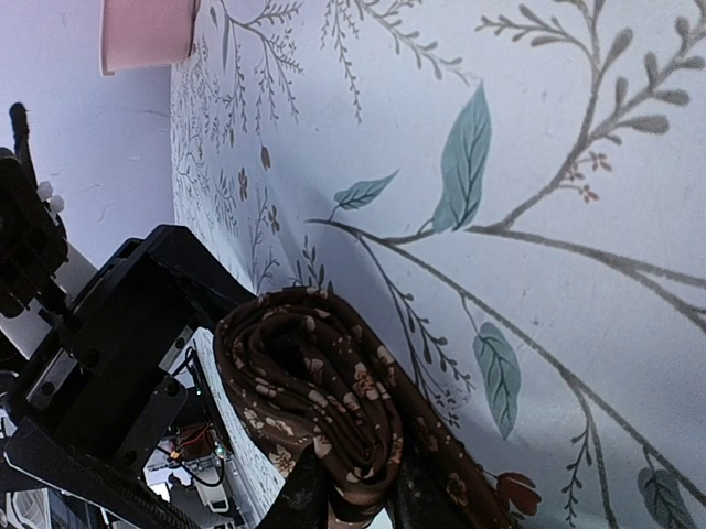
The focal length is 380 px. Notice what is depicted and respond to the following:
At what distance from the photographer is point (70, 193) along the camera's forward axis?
0.487 m

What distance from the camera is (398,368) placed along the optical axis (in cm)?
9.1

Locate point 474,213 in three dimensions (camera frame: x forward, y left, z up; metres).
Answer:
(0.064, -0.021, 0.009)

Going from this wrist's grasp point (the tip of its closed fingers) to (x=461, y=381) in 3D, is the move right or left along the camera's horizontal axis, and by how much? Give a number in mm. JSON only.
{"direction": "right", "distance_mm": 21}

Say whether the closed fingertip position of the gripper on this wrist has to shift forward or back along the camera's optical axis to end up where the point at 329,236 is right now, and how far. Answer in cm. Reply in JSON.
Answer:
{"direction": "forward", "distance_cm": 1.9}

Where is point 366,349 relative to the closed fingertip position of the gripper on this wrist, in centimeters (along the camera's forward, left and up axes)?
(0.5, -0.2, 2.9)

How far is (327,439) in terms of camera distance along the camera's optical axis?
77mm

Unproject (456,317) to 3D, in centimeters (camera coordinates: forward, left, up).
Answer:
(7.3, -2.0, -1.1)

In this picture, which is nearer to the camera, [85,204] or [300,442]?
[300,442]

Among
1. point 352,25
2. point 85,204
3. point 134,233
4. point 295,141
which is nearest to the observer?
point 352,25

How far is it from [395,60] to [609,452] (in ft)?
0.282

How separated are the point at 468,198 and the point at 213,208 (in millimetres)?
235

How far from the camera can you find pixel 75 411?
0.382 ft

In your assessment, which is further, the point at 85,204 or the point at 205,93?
the point at 85,204

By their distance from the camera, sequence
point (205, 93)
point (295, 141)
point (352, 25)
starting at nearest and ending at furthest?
point (352, 25), point (295, 141), point (205, 93)

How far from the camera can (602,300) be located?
0.150ft

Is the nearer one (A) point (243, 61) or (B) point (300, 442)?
(B) point (300, 442)

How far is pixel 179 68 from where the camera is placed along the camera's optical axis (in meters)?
0.362

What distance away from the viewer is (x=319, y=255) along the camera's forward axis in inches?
4.77

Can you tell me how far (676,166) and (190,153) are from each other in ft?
1.198

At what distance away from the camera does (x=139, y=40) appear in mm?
246

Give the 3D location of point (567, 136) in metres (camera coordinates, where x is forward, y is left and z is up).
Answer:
(0.046, -0.031, 0.018)

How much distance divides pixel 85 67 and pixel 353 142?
0.578 meters

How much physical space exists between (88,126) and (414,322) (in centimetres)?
61.2

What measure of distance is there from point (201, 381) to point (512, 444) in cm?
58.9

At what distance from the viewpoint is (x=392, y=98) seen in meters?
0.077

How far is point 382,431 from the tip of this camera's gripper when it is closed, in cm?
2.0
